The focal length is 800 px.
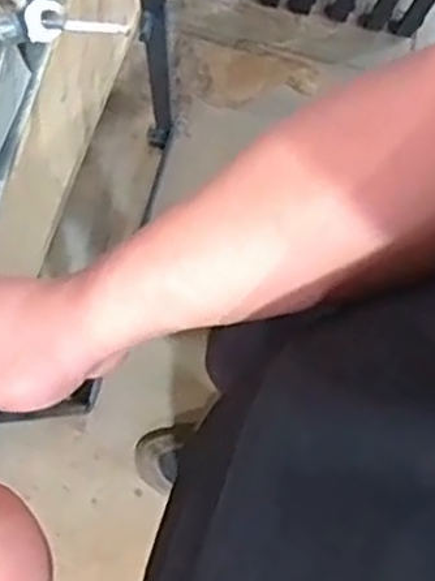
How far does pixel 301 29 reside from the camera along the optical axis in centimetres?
143.8

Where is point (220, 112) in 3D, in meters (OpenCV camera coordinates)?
(0.005, -0.306, 1.366)

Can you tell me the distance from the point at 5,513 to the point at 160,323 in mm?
117

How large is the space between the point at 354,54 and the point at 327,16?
0.284ft

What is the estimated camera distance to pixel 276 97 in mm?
1394

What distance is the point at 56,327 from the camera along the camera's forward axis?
0.405 metres

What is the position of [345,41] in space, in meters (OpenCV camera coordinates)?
(0.230, -0.451, 1.451)

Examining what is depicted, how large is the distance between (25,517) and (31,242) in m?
0.675

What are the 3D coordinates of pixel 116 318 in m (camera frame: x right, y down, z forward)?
(-0.050, 0.014, 0.397)

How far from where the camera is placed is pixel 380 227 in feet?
1.135

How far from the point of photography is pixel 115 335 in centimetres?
40.3

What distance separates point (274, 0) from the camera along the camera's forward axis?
1.408 m

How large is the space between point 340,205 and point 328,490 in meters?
0.124

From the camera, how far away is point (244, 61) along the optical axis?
55.06 inches

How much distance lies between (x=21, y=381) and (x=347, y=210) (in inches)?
7.31

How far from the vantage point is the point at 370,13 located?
142.4cm

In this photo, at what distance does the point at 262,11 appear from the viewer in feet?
4.673

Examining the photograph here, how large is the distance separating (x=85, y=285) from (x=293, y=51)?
44.00 inches
